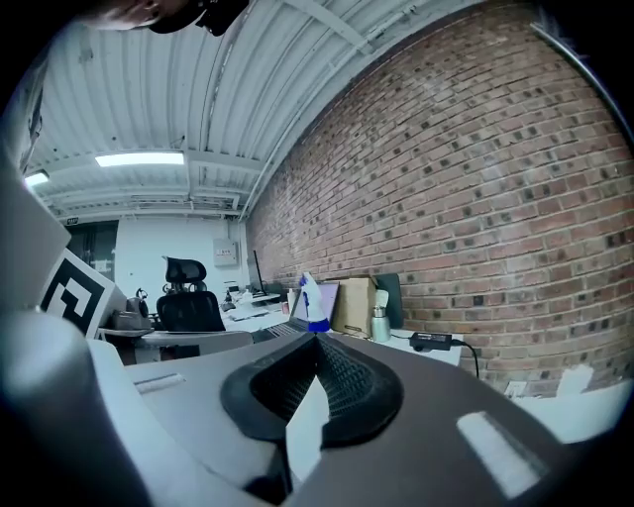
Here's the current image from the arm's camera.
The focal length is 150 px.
Tell me the depth offset from the point at column 357, row 149 to the point at column 255, row 301. I need it in inches. Leave out the unit. -> 18.9
Tell me the distance between the camera and the point at column 378, row 130. I need it in inches. Leave out the unit. -> 26.7
Which one is closer up, the point at column 180, row 265 or the point at column 270, row 275? -> point at column 180, row 265
Tell me the distance from the viewpoint to the point at column 373, row 279. I need it in inches. Leave out the unit. -> 23.5
The point at column 335, row 263 is how far from the camera (inches)? Leave out the unit. -> 39.6
Distance between the point at column 180, row 265 and the point at column 373, row 279 please
I need it in inches. Leave out the unit. -> 40.6
